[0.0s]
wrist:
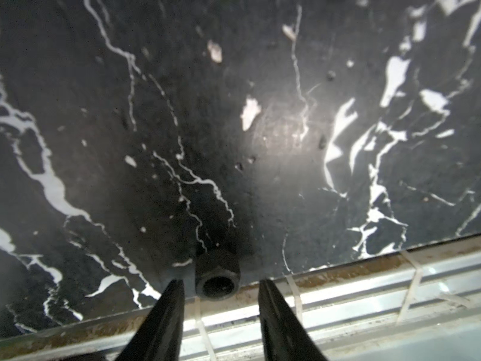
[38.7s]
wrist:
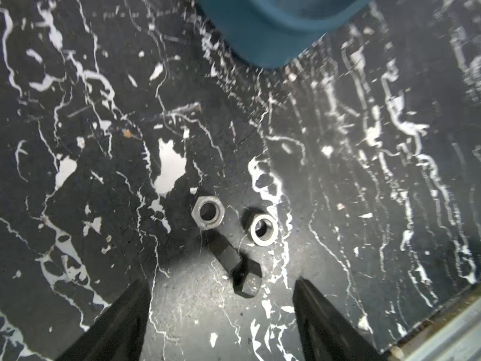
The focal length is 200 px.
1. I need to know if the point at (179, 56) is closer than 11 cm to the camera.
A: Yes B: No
B
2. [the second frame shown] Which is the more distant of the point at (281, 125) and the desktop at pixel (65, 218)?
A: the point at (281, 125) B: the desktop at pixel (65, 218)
A
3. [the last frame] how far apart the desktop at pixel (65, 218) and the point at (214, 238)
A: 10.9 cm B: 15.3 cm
A
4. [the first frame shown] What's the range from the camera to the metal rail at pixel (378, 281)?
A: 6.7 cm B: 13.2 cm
B
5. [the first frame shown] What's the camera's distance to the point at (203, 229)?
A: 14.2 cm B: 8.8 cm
B
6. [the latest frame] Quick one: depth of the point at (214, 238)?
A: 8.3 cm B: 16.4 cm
B
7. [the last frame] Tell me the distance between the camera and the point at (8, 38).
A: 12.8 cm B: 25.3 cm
A
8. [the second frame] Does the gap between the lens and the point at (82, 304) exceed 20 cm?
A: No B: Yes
A
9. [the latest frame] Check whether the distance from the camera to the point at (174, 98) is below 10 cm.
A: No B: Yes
A
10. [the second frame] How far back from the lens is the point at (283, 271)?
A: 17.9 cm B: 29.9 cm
A
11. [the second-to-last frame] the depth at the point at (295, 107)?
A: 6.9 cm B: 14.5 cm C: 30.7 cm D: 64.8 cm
A
